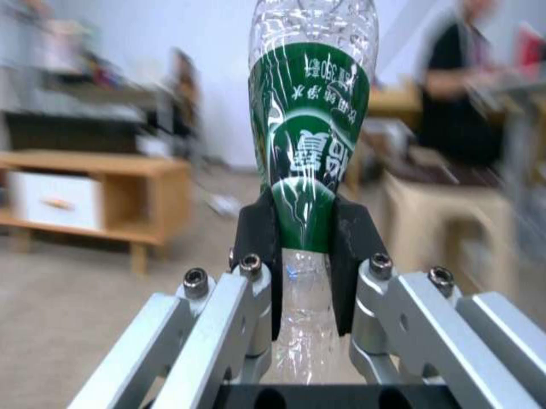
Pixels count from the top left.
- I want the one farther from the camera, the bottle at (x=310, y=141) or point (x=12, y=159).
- Point (x=12, y=159).
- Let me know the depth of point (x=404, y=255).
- About 0.79 m.
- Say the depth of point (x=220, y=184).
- About 3.02 m.
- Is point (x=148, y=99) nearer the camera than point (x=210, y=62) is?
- Yep.
